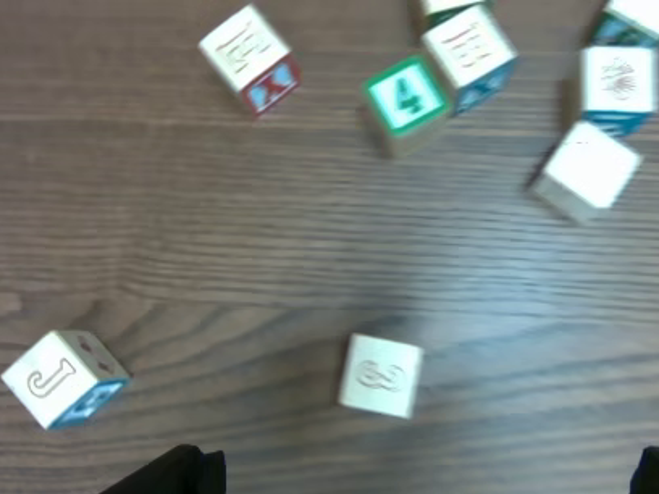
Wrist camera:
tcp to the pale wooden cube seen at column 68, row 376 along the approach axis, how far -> Estimated 11.0cm.
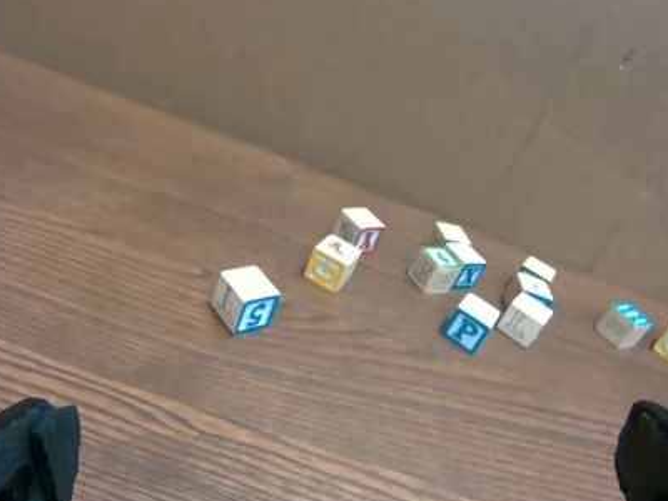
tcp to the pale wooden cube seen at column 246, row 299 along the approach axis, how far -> Estimated 21.8cm.
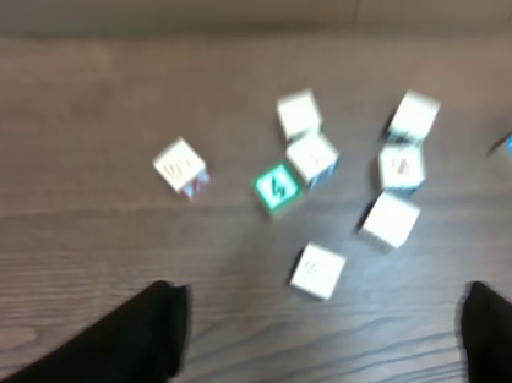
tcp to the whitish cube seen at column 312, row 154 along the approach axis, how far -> Estimated 21.3cm.
